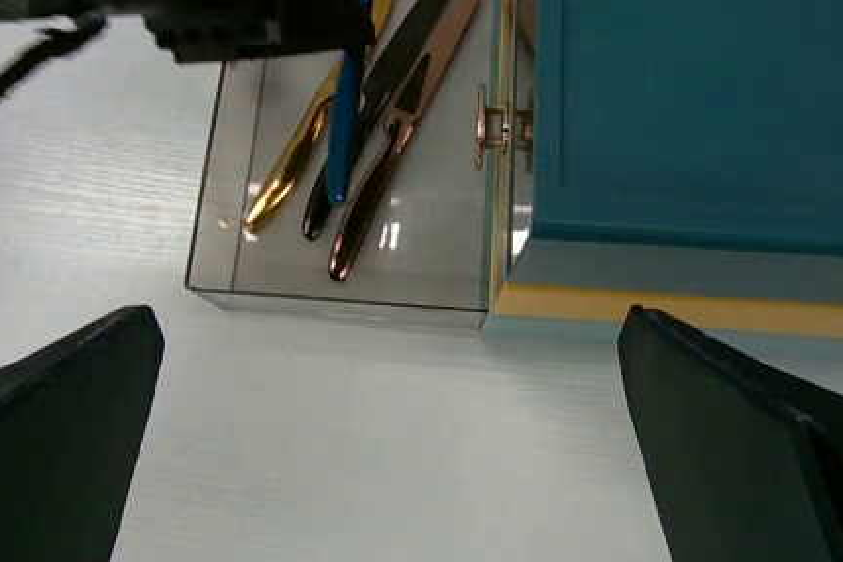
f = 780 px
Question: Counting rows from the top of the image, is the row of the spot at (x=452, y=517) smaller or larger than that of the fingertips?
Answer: larger

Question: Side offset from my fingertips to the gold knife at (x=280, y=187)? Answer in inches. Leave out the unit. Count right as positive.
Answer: -2.6

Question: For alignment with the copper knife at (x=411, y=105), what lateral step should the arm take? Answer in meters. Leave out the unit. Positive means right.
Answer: 0.015

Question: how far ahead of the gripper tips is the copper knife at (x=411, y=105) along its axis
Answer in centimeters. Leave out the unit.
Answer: 28.9

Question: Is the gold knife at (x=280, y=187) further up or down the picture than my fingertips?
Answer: up

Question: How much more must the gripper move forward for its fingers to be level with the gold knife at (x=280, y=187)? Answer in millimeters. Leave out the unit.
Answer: 243

